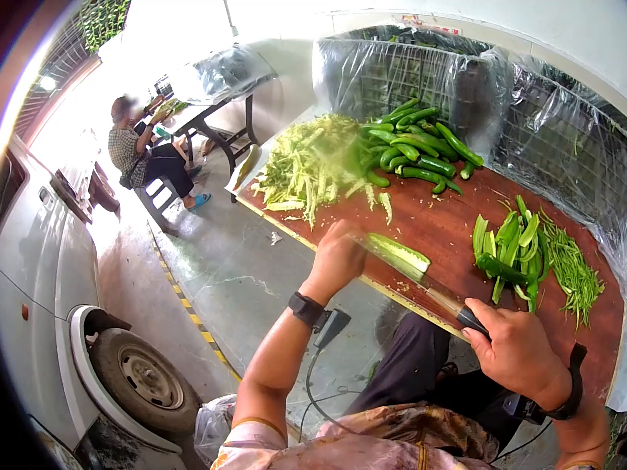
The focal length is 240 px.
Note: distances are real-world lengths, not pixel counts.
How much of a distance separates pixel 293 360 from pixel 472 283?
31.6 cm

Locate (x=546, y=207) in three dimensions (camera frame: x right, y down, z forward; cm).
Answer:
(52.8, -7.7, 35.6)

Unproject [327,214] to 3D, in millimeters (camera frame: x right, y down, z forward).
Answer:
(28, -41, 479)

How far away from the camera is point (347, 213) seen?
1.544 ft

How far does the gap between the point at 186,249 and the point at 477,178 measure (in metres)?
1.678

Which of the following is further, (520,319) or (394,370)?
(394,370)

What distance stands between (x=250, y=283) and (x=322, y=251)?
3.313 feet

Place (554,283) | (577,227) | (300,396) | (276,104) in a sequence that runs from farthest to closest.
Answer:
(276,104), (300,396), (577,227), (554,283)

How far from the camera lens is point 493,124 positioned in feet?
1.312

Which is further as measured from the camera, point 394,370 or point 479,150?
point 479,150

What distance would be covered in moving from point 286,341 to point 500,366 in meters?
0.275

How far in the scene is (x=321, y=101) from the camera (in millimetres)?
644

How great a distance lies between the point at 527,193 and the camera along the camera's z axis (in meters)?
0.386

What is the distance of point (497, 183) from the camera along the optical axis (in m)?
0.425

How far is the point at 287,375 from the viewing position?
314 millimetres

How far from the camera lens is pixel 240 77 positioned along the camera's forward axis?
1081mm

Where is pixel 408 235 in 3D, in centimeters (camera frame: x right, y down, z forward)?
(17.2, 0.0, 41.5)

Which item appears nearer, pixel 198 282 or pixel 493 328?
pixel 493 328

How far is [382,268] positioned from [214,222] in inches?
58.26

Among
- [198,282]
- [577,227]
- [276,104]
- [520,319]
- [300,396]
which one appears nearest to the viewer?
[520,319]

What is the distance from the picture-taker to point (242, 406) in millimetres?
250

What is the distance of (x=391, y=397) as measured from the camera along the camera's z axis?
362 millimetres

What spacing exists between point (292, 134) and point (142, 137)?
135.8cm
